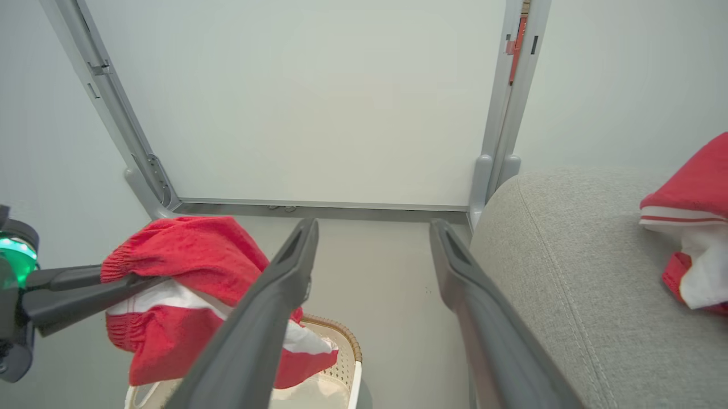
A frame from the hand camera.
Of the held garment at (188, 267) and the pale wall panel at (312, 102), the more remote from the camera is the pale wall panel.
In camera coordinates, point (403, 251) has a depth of 75.8 cm.
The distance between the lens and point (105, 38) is 65.5 cm.
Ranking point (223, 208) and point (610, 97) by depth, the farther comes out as point (223, 208).
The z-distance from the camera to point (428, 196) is 78.6 cm.
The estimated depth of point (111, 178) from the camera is 68.2 cm.
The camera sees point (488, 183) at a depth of 72.7 cm.
